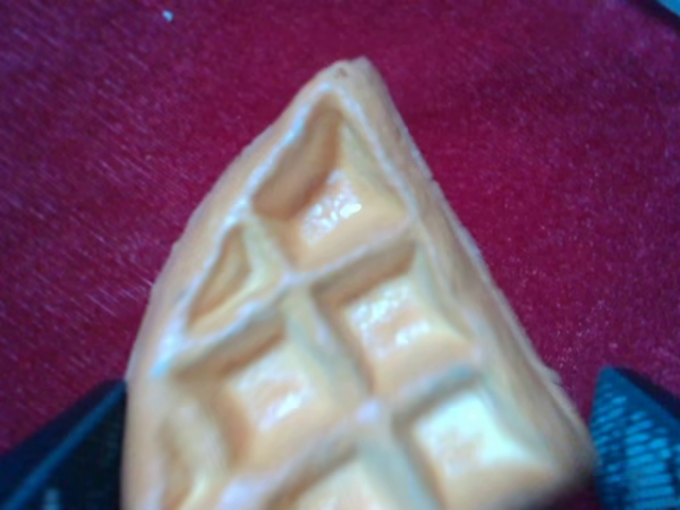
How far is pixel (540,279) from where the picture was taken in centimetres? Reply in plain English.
Around 14 cm.
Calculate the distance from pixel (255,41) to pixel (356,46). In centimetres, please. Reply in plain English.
The distance is about 2 cm.
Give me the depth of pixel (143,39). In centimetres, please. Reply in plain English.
Roughly 14 cm from the viewpoint.
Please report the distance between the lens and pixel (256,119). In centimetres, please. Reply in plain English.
That's 14 cm.
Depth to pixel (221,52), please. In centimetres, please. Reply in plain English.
About 14 cm.
